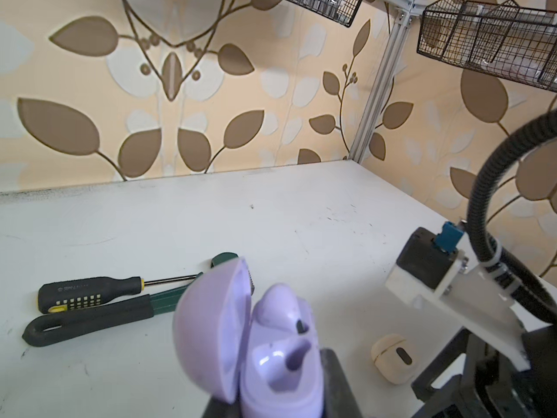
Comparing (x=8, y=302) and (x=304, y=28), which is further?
(x=304, y=28)

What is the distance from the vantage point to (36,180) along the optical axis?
0.465 m

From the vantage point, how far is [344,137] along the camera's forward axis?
34.14 inches

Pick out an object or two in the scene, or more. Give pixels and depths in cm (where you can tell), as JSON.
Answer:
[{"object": "lilac charging case", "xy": [263, 404], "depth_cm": 6.7}, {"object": "seated lilac earbud", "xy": [283, 307]}]

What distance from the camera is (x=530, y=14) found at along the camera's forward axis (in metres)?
0.560

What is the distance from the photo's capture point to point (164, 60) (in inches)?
19.10

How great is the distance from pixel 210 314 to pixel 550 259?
797mm

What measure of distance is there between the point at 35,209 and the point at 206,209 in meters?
0.234

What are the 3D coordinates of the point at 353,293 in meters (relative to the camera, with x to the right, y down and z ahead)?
(0.108, 0.112, 0.419)

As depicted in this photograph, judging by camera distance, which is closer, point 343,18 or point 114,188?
point 343,18

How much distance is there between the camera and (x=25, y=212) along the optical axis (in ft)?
1.319

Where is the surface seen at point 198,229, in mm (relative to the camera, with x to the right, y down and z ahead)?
(-123, 29, 455)

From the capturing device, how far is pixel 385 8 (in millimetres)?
711

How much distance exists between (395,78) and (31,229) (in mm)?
869

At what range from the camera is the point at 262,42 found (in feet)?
1.865

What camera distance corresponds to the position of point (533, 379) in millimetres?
172

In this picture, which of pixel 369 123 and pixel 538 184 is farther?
pixel 369 123

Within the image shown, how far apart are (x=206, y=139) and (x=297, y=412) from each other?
58.6 centimetres
